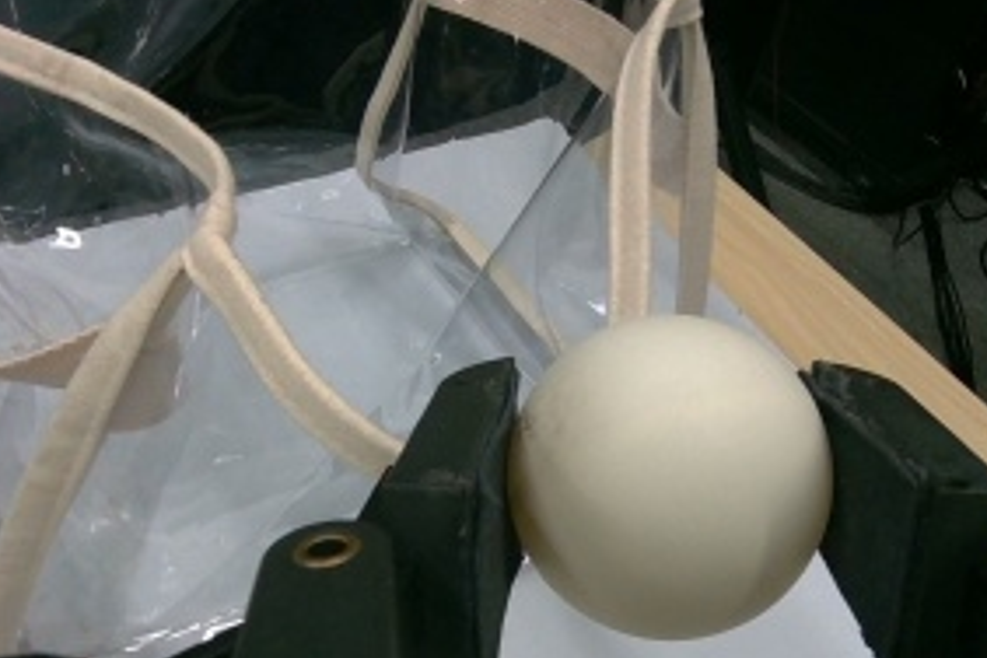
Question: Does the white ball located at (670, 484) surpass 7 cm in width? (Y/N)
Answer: N

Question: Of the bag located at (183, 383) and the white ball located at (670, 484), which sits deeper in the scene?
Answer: bag

